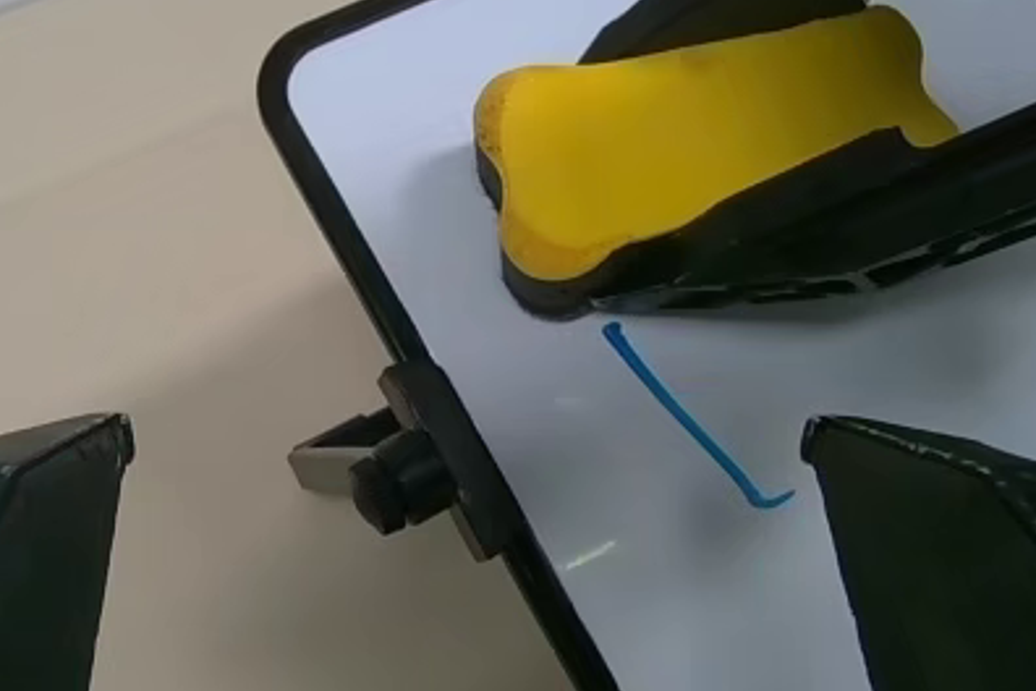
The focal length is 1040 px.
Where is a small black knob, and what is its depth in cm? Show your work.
Position in the image: (401, 485)
Opposite edges: (356, 507), (441, 460)
Size in the image = √((441 − 356)² + (507 − 460)²) = 97 px
Real size ≈ 1.6 cm
Depth = focal length × real size ÷ size in the image = 1040 × 1.6 ÷ 97 = 17.2 cm
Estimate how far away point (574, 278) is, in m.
0.15
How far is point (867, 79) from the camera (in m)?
0.15
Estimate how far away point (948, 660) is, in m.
0.08
